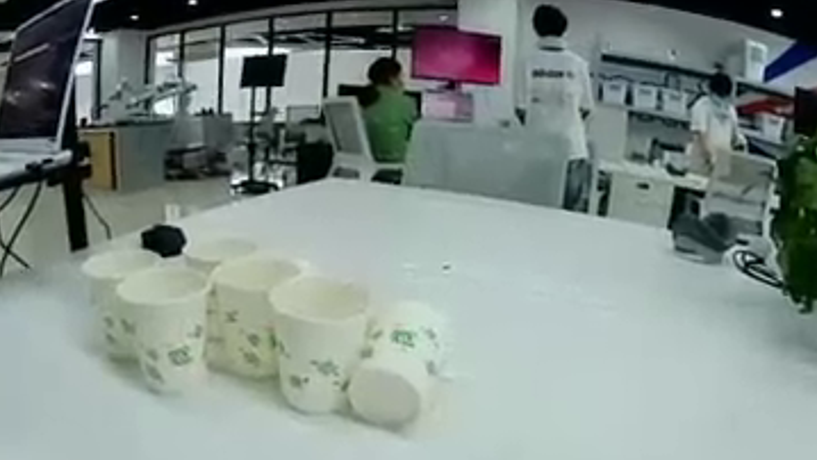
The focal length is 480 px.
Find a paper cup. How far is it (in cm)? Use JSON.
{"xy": [406, 356], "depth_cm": 32.6}
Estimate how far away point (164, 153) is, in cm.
504.0
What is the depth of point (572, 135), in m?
2.23
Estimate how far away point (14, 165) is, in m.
0.51
